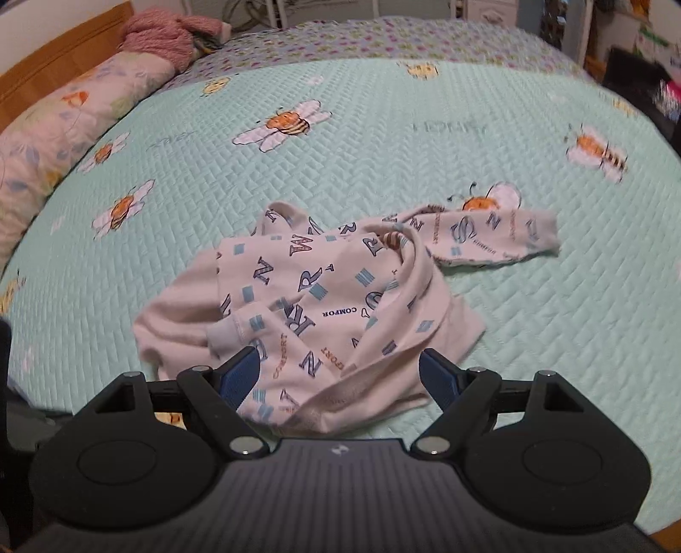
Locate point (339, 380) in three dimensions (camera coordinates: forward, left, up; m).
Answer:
(0.194, 0.001, -0.065)

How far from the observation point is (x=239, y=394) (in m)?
0.106

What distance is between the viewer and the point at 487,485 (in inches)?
1.64

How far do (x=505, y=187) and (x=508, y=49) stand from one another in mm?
829

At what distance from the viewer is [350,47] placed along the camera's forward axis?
0.804m

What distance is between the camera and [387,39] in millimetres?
823

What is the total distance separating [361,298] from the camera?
0.794 feet

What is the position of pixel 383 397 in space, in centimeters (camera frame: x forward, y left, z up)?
(20.2, -2.8, -8.1)

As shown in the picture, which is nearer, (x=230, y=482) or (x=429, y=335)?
(x=230, y=482)

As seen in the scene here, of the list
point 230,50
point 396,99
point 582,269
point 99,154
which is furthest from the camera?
point 230,50

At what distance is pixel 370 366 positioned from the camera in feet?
0.661

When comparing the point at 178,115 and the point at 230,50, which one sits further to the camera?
the point at 230,50

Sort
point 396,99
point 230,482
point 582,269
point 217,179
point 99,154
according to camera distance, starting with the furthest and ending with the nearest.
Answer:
point 99,154
point 396,99
point 217,179
point 582,269
point 230,482

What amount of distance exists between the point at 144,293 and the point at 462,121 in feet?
1.790

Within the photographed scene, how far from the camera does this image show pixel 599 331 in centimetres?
23.4

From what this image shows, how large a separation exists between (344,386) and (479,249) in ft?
0.662

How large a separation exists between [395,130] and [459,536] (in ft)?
1.683

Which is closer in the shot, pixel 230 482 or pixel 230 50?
pixel 230 482

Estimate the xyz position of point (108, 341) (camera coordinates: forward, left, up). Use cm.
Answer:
(29.8, 27.7, -7.6)

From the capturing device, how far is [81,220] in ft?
1.538

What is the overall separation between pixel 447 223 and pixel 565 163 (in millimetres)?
273

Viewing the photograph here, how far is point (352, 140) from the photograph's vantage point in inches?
17.89

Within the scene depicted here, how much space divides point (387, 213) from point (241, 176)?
230 mm
